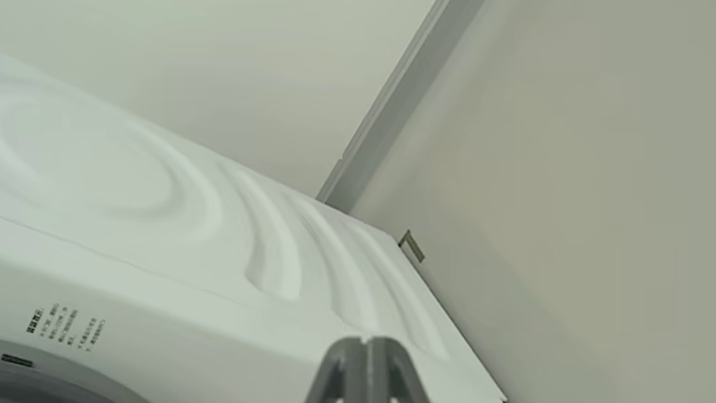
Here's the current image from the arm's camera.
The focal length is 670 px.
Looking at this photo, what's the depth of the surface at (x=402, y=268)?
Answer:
From the viewpoint of this photo, the surface at (x=402, y=268) is 91.7 cm away.
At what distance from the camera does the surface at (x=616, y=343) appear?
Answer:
Seen from the camera, the surface at (x=616, y=343) lies at a depth of 62.7 cm.
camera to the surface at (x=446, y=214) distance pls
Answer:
The distance between the lens and the surface at (x=446, y=214) is 99.1 cm.
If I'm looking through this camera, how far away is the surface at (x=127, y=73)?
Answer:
The surface at (x=127, y=73) lies at roughly 107.2 cm from the camera.
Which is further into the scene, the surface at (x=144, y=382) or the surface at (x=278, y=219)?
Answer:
Comparing the surface at (x=144, y=382) with the surface at (x=278, y=219), the object at greater depth is the surface at (x=278, y=219).
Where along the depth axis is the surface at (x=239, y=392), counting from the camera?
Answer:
The range from the camera to the surface at (x=239, y=392) is 52.3 cm.
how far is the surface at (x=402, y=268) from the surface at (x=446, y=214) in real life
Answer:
The distance separating the surface at (x=446, y=214) and the surface at (x=402, y=268) is roughly 12.3 cm.
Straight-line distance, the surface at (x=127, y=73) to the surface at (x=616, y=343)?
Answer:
Between the surface at (x=127, y=73) and the surface at (x=616, y=343), the distance is 81.7 cm.
